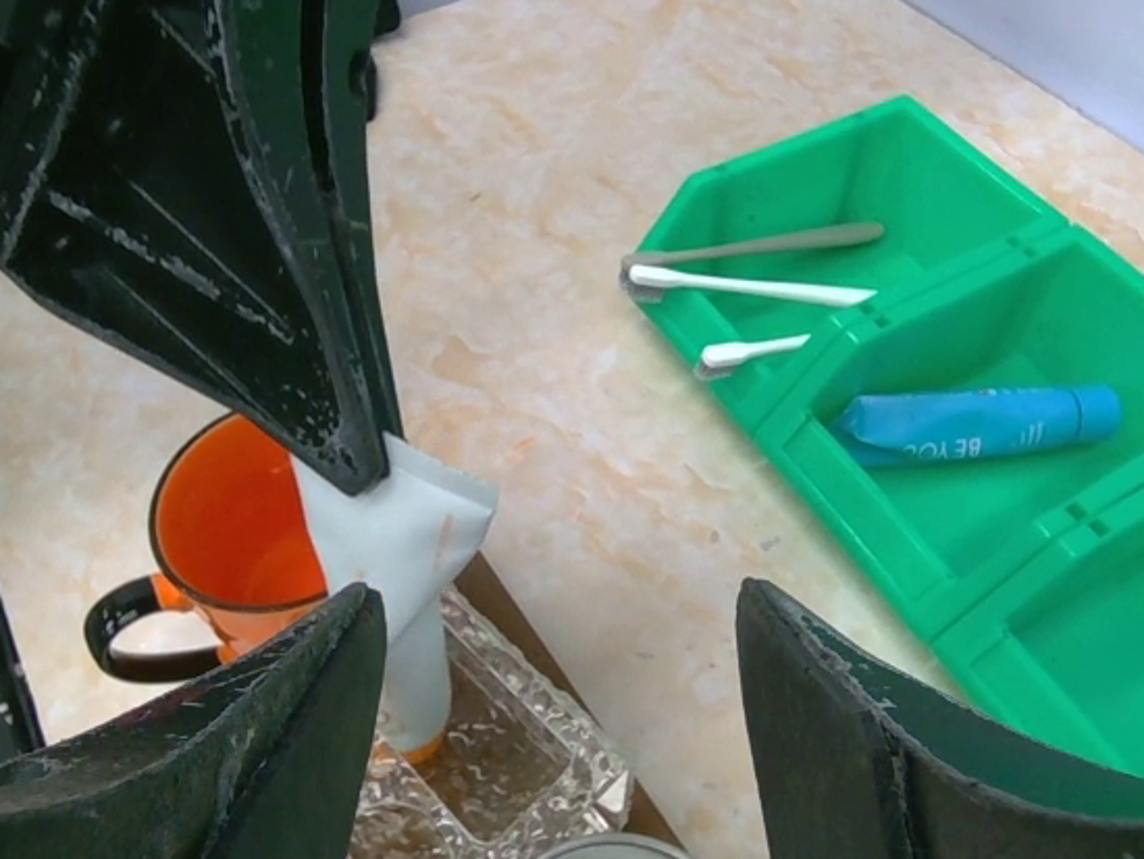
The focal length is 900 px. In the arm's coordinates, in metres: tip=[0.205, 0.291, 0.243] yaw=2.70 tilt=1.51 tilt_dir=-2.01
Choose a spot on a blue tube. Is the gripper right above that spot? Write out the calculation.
Blue tube: pixel (918, 429)
Where the gripper would land: (563, 821)
Offset right in the picture ≈ 0.161 m
Offset up in the picture ≈ 0.195 m
Picture right, in the arm's axes = (cos(yaw), sin(yaw)) = (cos(2.70), sin(2.70)) = (-0.904, 0.427)
Picture up, in the arm's axes = (-sin(yaw), cos(yaw)) = (-0.427, -0.904)
Move = offset right × picture right + offset up × picture up = 0.161 × (-0.904, 0.427) + 0.195 × (-0.427, -0.904) = (-0.229, -0.108) m
Goal = tip + move = (0.205, 0.291) + (-0.229, -0.108) = (-0.024, 0.183) m
Distance to move = √((-0.229)² + (-0.108)²) = 0.253 m
Lined up (within 0.02 m)? 0.253 ≥ 0.02, so no
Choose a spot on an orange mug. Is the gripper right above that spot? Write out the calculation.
Orange mug: pixel (238, 577)
Where the gripper would land: (563, 821)
Offset right in the picture ≈ -0.124 m
Offset up in the picture ≈ 0.098 m
Picture right, in the arm's axes = (cos(yaw), sin(yaw)) = (cos(2.70), sin(2.70)) = (-0.904, 0.427)
Picture up, in the arm's axes = (-sin(yaw), cos(yaw)) = (-0.427, -0.904)
Move = offset right × picture right + offset up × picture up = -0.124 × (-0.904, 0.427) + 0.098 × (-0.427, -0.904) = (0.070, -0.142) m
Goal = tip + move = (0.205, 0.291) + (0.070, -0.142) = (0.275, 0.149) m
Distance to move = √(0.070² + (-0.142)²) = 0.158 m
Lined up (within 0.02 m)? 0.158 ≥ 0.02, so no
